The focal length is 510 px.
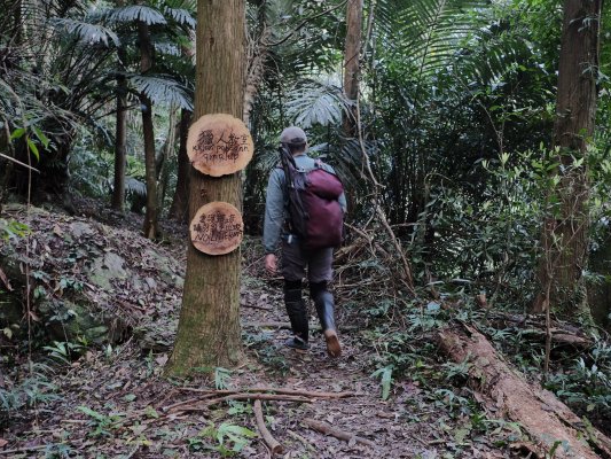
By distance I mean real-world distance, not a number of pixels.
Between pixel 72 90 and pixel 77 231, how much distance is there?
252 centimetres

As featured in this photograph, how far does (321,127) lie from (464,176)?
208 cm

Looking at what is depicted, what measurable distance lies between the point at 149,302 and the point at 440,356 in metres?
2.86

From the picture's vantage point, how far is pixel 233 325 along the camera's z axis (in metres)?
3.57

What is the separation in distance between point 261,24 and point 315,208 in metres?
4.62

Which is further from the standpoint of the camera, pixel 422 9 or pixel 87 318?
pixel 422 9

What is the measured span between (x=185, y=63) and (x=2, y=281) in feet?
14.5

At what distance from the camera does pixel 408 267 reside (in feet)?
16.6

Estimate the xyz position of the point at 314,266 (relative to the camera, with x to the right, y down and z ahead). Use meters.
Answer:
(0.07, 0.30, 4.09)

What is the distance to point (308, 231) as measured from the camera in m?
3.82

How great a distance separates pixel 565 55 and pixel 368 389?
373 cm

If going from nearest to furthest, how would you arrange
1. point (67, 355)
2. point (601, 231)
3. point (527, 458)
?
point (527, 458) → point (67, 355) → point (601, 231)

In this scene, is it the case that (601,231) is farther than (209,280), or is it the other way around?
(601,231)

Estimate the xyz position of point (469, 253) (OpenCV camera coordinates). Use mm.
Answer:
(1830, 262, 5626)

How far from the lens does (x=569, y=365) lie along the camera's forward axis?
411 cm

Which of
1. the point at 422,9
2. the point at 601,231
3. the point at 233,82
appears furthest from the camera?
the point at 422,9

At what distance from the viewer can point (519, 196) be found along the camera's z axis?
14.9 ft

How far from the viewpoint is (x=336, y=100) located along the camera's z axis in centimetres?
631

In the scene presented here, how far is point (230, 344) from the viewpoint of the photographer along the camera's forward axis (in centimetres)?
357

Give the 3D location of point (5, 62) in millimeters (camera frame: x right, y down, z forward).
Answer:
(-2384, -1325, 4084)

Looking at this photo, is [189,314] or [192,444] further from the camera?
[189,314]

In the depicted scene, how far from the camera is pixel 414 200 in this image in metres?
6.93

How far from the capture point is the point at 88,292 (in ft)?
15.2
